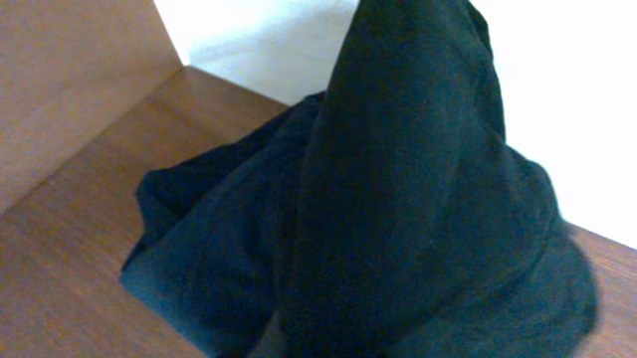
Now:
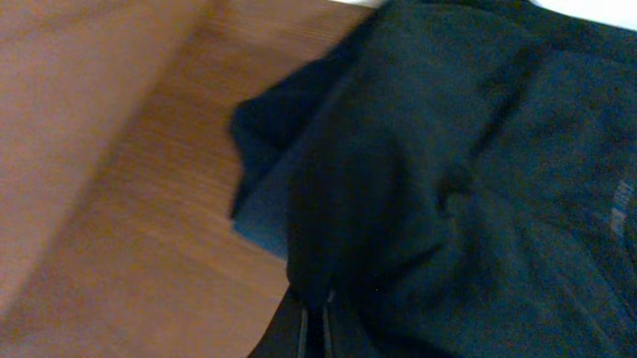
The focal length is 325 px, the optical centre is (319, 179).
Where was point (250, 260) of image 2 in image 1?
[130, 305]
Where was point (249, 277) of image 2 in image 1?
[123, 322]
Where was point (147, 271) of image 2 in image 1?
[31, 304]
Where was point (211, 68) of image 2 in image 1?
[154, 132]
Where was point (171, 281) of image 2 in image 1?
[50, 317]
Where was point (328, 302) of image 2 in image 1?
on the gripper
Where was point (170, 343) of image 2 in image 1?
out of view
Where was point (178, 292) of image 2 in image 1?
[53, 328]
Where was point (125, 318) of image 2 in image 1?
out of view
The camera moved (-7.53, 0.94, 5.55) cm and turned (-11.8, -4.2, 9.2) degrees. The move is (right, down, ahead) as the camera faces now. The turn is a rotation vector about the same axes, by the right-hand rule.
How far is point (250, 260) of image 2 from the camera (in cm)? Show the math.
Same point in image 1: (130, 305)
Lens distortion: small
Without the rotation = (130, 305) rotated by (11.8, 4.2, -9.2) degrees = (186, 253)
Parallax in x = 186 - 250 = -64 px
Pixels from centre = 186 - 319 = -133 px
Depth = (focal length · move right - pixels from centre · move ahead) / parallax = (325 · (-7.53) - (-133) · 5.55) / (-64) = (-2447.25 - (-738.15)) / (-64) = -1709.1 / (-64) = 26.7 cm
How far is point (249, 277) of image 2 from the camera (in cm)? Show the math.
Same point in image 1: (123, 322)
Lens distortion: small
Without the rotation = (123, 322) rotated by (11.8, 4.2, -9.2) degrees = (184, 268)
Parallax in x = 184 - 249 = -65 px
Pixels from centre = 184 - 319 = -135 px
Depth = (focal length · move right - pixels from centre · move ahead) / parallax = (325 · (-7.53) - (-135) · 5.55) / (-65) = (-2447.25 - (-749.25)) / (-65) = -1698 / (-65) = 26.1 cm
